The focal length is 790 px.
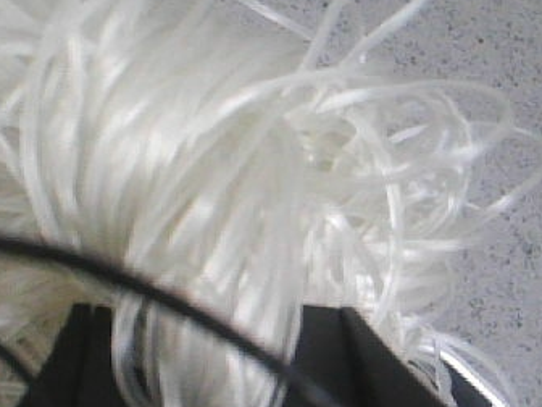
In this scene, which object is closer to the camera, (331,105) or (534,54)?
(331,105)

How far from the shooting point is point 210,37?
0.400ft

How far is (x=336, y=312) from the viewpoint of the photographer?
11.1 cm

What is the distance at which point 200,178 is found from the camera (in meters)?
0.11

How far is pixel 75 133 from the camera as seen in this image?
0.375ft

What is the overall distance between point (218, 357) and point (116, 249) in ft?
0.08

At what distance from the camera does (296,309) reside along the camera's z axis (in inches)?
4.25

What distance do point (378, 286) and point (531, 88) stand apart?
231mm

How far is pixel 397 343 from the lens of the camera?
18.2cm

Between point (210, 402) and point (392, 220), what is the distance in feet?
0.20

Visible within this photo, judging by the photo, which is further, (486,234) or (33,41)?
(486,234)

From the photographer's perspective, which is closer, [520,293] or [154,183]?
[154,183]

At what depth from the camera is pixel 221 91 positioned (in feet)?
0.38

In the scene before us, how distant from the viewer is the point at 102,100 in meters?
0.11

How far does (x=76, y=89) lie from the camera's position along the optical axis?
0.381 ft

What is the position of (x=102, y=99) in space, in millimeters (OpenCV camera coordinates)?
(-25, -15, 114)

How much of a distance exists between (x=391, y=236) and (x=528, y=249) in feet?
0.57

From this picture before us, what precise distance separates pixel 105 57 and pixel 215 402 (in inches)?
2.12

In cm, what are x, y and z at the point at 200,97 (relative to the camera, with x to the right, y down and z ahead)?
(-1.0, -1.6, 11.6)

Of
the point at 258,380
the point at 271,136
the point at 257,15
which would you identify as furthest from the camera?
the point at 257,15

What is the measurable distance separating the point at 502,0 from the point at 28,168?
0.29 m

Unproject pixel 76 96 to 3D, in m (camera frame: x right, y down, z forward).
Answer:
(-0.029, -0.016, 0.116)

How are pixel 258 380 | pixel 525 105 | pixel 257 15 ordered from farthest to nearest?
pixel 525 105, pixel 257 15, pixel 258 380
